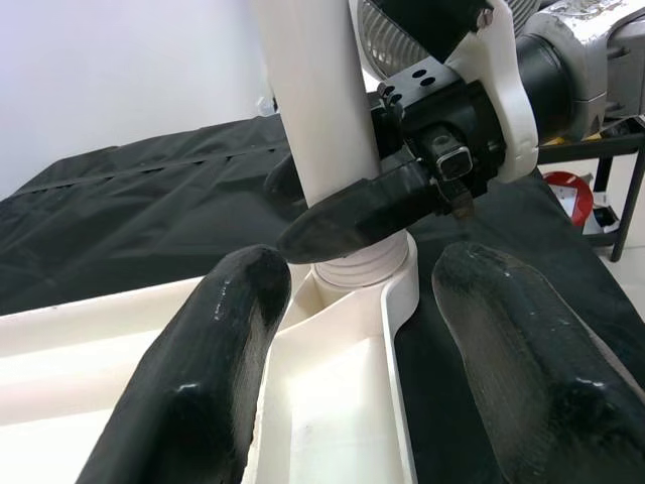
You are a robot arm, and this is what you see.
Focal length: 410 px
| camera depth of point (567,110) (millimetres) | 178 |
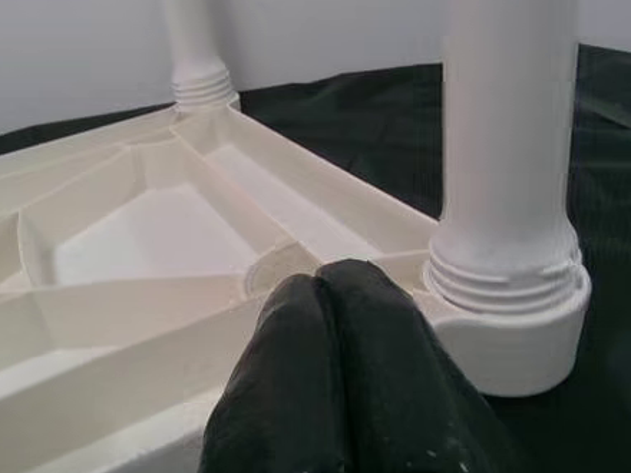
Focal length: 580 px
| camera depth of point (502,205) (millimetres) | 177 |
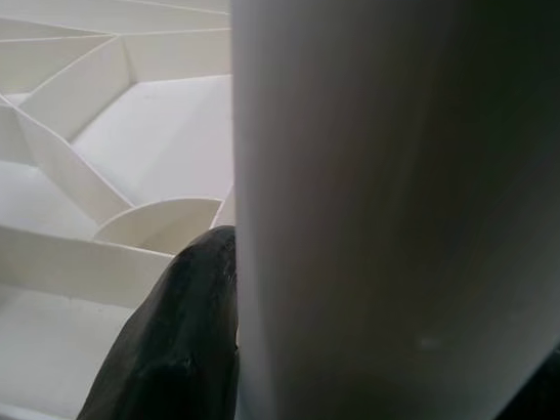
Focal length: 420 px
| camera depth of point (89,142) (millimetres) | 227 |
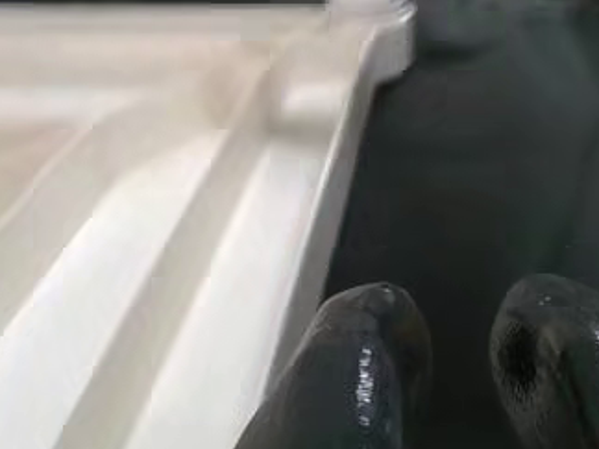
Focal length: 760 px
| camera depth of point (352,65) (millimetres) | 419 |
